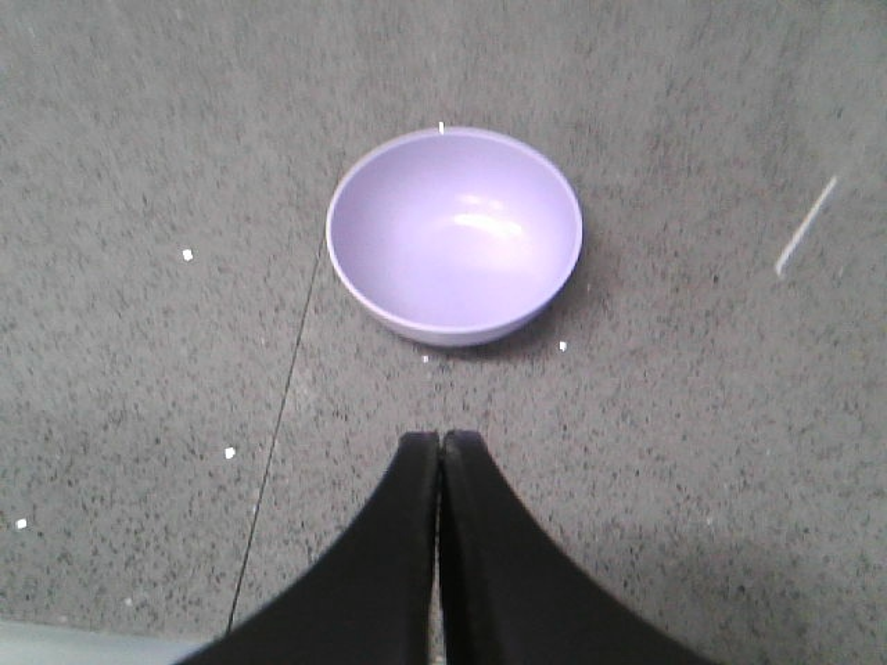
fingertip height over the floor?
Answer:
The drop is 225 millimeters.
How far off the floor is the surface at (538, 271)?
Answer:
Its height is 30 millimeters.
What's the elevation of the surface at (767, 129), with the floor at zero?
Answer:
Its height is 0 millimeters.
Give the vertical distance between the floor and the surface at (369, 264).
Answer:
Its height is 30 millimeters.
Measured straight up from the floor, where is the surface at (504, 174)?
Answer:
Its height is 42 millimeters.
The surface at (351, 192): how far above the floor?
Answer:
It's 53 millimeters up.
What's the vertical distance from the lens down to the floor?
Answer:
It's 344 millimeters up.
